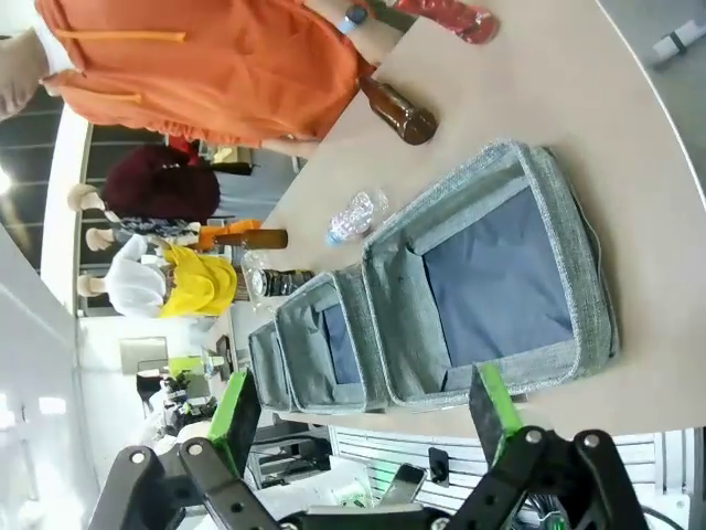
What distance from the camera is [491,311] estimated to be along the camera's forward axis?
44.4 centimetres

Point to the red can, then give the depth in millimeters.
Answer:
[447, 17], 380 millimeters

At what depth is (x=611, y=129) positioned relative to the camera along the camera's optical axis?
0.302m

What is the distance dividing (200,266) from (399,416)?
2.320 meters

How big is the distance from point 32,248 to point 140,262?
3.272 metres

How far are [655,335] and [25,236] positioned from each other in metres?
5.995

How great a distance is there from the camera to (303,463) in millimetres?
2508

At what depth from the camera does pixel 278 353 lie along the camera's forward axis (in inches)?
43.39

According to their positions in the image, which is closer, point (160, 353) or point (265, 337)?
point (265, 337)

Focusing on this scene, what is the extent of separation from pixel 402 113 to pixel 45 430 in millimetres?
4149

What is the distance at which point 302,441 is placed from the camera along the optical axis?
2.543 meters

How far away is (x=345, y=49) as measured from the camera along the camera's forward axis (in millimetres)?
634

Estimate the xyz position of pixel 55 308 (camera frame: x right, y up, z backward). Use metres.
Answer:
(-3.645, -0.436, -3.929)

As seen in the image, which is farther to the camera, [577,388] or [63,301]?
[63,301]

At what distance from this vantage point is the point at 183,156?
2.148 metres

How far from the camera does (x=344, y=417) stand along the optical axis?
0.800 metres

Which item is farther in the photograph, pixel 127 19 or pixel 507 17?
pixel 127 19

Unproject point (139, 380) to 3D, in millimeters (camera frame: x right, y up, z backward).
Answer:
(-3041, -1524, -4988)
